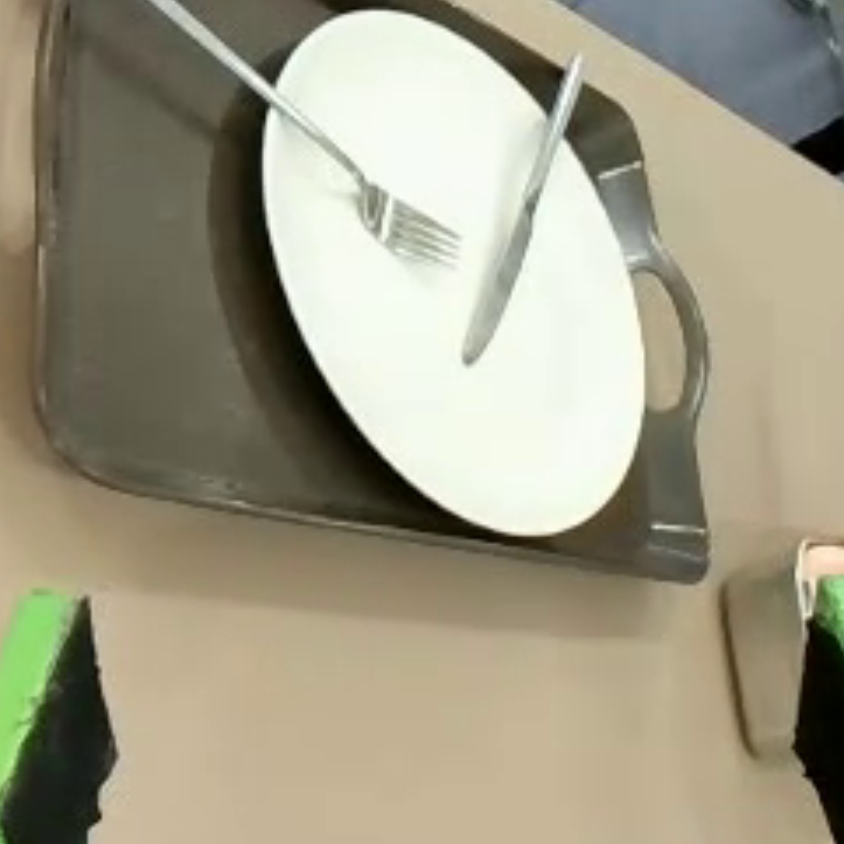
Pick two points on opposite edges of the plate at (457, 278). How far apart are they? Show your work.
Physical span ≈ 25.0 cm
Edges: (316, 32), (591, 513)
Span in the image = √((591 − 316)² + (513 − 32)²) = 554 px
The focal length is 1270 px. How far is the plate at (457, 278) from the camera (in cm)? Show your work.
Depth = focal length × physical span / span in the image = 1270 × 25.0 / 554 = 57.3 cm
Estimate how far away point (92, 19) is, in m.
0.488
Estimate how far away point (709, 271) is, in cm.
80.6
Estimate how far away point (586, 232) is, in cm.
66.4
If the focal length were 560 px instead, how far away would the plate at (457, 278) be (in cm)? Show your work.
Depth = focal length × physical span / span in the image = 560 × 25.0 / 554 = 25.3 cm
